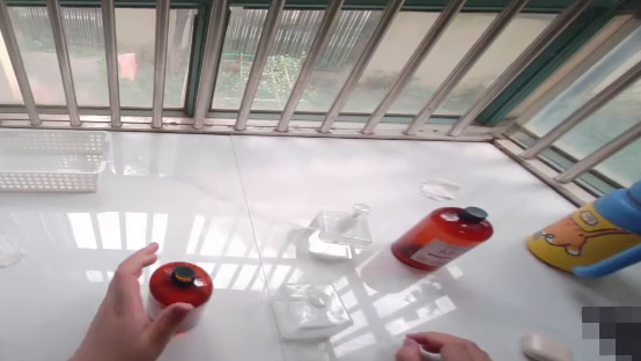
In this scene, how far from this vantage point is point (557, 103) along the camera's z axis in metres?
1.09

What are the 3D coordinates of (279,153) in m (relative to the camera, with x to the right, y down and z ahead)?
(-0.092, -0.087, 0.914)

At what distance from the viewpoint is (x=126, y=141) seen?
2.591 ft

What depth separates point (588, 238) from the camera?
74.3 cm

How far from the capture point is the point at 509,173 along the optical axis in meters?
1.05

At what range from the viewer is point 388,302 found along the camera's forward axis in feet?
5.21

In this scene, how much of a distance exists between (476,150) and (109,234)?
3.538 feet

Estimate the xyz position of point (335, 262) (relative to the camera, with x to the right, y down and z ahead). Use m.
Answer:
(0.019, 0.173, 0.647)

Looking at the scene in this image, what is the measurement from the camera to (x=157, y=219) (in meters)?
1.18

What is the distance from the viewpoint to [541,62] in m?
1.01

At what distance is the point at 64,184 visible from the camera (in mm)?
525

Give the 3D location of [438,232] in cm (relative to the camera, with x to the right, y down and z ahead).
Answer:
(14.4, 9.6, 62.7)

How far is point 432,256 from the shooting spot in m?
0.65
